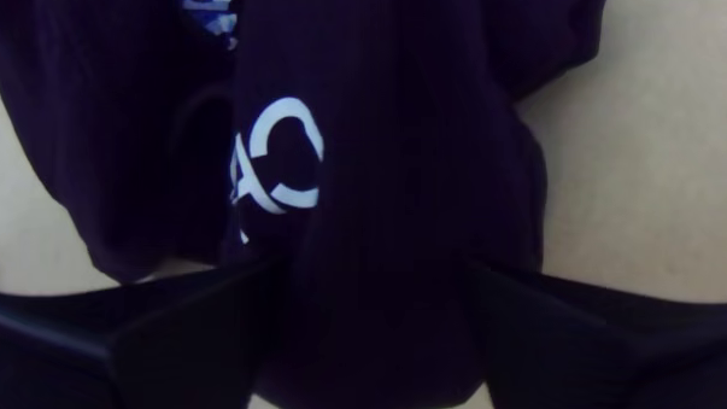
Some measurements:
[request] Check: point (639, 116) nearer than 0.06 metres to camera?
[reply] No
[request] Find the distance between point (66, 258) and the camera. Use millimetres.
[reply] 242
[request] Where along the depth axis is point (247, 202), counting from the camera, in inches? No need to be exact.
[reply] 4
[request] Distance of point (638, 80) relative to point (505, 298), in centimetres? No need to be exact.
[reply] 13
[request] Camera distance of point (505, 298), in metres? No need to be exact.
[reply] 0.08
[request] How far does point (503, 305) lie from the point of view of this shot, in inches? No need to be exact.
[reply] 3
